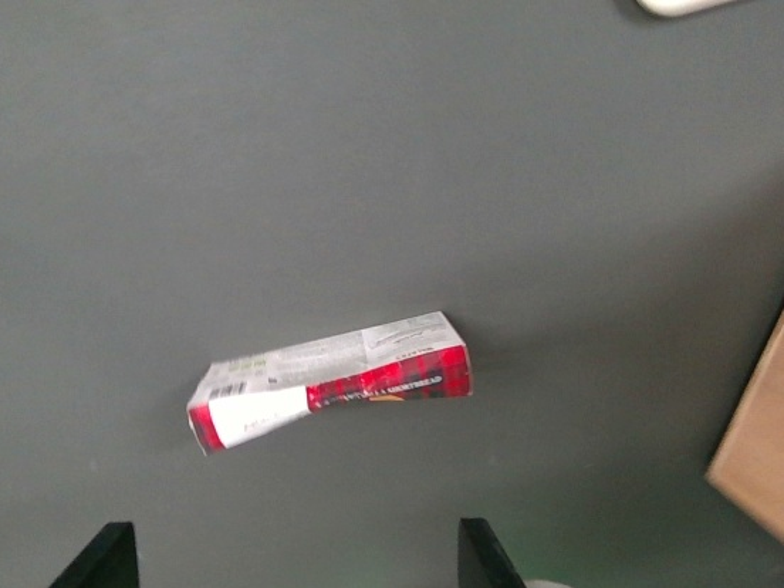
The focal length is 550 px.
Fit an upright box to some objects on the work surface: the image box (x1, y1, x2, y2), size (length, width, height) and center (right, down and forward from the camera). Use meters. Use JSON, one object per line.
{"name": "red and white box", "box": [187, 311, 473, 453], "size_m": [0.205, 0.042, 0.112], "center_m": [-0.050, 0.064, 0.435]}

